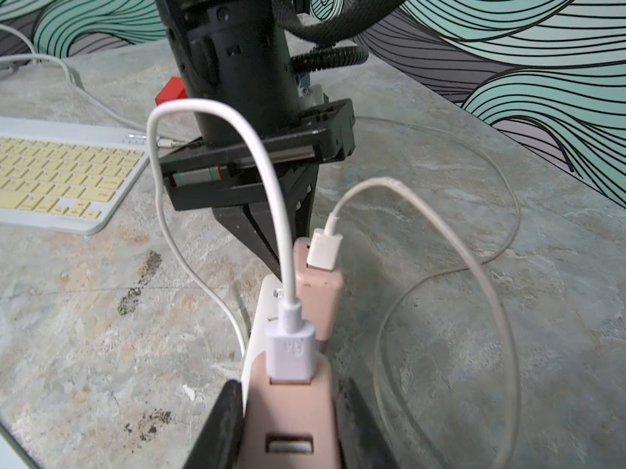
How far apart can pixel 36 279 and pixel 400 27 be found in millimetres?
563

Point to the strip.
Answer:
(262, 323)

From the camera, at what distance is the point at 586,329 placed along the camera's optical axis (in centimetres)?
25.1

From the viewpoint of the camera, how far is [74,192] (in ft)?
0.974

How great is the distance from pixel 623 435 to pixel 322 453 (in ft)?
0.782

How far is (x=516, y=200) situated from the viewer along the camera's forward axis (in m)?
0.325

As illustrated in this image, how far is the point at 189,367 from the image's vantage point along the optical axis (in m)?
0.213

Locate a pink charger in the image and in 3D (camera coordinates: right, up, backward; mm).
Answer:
(313,427), at (0, -39, -72)

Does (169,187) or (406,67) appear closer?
(169,187)

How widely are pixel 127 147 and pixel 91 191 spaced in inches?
2.75

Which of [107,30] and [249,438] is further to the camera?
[107,30]

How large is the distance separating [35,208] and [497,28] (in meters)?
0.550

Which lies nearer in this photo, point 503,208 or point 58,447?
point 58,447

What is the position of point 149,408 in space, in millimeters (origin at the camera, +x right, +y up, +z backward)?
(-103, -101, -198)

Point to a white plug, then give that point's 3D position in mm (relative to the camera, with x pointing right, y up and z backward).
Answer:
(288, 353), at (-6, -27, -80)

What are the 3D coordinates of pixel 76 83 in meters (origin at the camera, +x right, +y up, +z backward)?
(-0.360, 0.214, -0.442)

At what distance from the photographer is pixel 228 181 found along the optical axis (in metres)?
0.159

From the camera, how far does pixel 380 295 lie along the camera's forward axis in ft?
0.838

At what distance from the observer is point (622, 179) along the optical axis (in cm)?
36.3

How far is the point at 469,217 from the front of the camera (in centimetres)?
31.1
